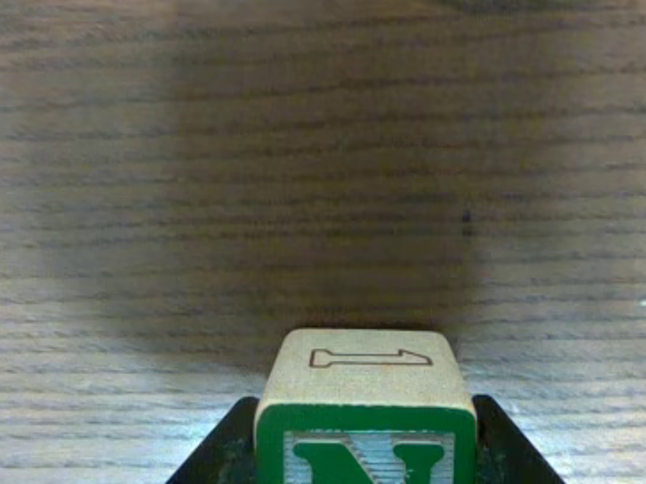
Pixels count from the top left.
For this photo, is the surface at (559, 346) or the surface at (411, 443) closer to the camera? the surface at (411, 443)
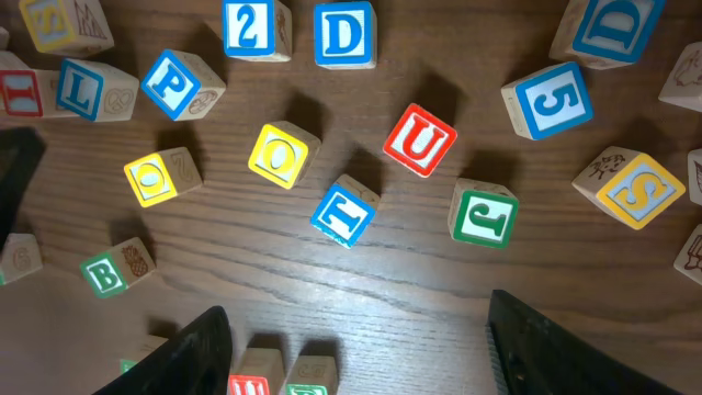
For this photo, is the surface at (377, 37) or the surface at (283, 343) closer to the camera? the surface at (377, 37)
